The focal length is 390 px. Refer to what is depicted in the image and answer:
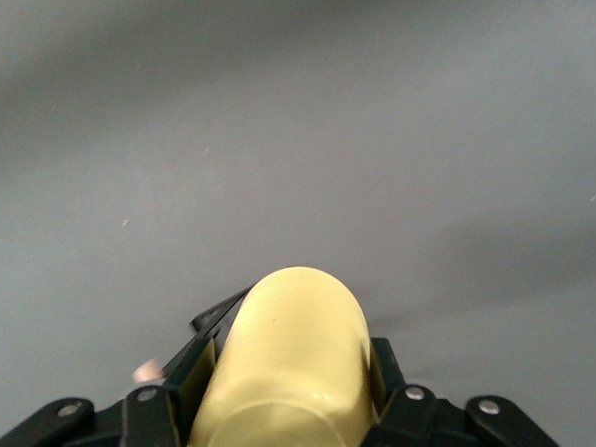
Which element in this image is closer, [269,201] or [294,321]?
[294,321]

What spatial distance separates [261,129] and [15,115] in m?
0.285

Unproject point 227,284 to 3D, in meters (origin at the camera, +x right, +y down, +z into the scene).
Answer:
(-0.077, 0.066, 0.425)

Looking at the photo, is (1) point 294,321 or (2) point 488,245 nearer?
(1) point 294,321

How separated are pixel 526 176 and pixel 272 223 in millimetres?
248

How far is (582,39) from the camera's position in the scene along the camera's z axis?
0.323 meters

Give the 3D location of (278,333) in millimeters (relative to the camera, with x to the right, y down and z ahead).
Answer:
(-7, 39, 138)

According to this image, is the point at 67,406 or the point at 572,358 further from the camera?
the point at 572,358

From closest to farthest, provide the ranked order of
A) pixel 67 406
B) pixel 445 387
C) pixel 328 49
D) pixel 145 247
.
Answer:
pixel 67 406 → pixel 328 49 → pixel 445 387 → pixel 145 247

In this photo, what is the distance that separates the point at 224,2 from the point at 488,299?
38.9cm

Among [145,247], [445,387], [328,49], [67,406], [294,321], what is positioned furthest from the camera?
[145,247]

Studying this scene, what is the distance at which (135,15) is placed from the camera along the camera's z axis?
0.394 metres

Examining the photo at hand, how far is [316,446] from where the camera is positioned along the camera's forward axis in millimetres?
112

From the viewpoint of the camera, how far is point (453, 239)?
372 millimetres

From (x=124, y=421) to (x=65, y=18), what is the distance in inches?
17.74

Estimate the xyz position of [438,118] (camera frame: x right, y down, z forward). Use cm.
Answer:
(13.1, -9.8, 35.6)

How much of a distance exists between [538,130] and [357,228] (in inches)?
7.36

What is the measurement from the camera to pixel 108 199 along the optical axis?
43.4 centimetres

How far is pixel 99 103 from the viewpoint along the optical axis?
41.7 centimetres

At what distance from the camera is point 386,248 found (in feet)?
1.267

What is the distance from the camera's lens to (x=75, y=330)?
18.60 inches

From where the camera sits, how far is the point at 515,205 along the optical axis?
14.02 inches

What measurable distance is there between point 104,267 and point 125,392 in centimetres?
15.8
